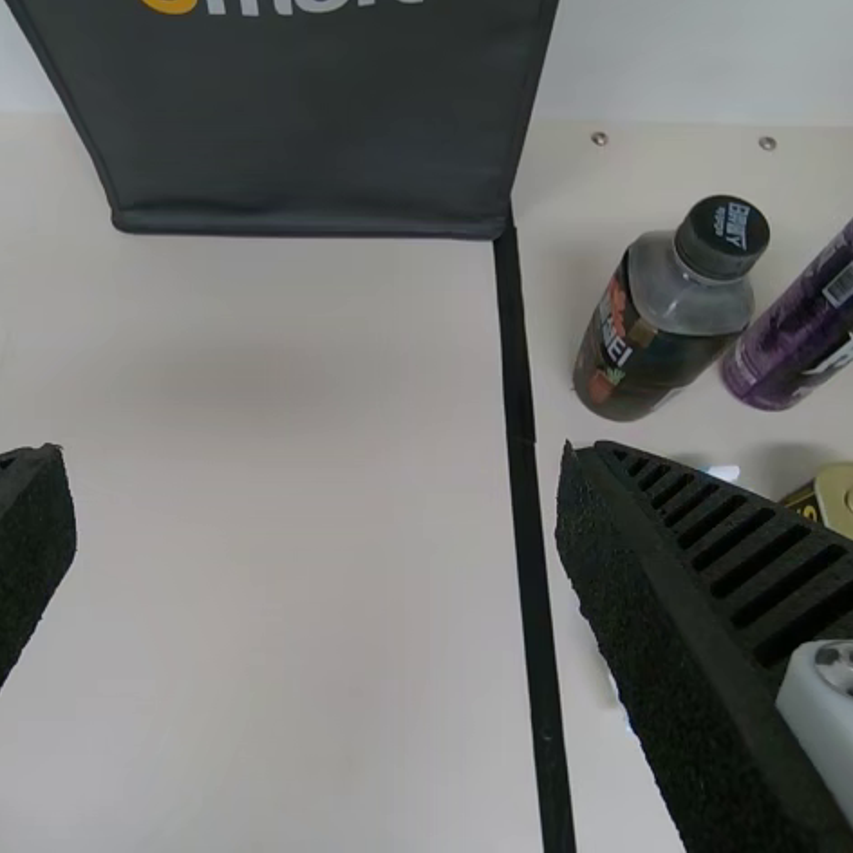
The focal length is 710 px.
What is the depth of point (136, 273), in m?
0.527
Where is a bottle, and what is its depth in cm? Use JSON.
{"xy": [676, 302], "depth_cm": 37.1}
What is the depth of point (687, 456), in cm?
47.6
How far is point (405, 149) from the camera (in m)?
0.470
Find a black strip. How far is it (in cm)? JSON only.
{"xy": [555, 806], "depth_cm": 38.6}
